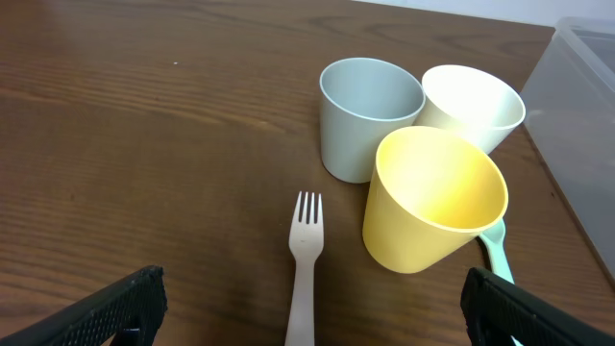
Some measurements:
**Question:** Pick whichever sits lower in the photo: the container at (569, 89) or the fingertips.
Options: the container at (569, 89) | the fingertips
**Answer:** the fingertips

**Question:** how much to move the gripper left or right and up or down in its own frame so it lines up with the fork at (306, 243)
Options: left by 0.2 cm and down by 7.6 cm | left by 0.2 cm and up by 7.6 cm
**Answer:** left by 0.2 cm and down by 7.6 cm

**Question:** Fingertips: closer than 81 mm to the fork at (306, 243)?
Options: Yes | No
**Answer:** No

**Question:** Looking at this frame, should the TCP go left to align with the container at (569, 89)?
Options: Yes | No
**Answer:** No

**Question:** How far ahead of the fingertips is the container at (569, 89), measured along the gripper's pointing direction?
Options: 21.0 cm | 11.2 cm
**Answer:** 21.0 cm

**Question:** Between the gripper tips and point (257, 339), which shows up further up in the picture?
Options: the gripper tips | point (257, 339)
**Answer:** the gripper tips

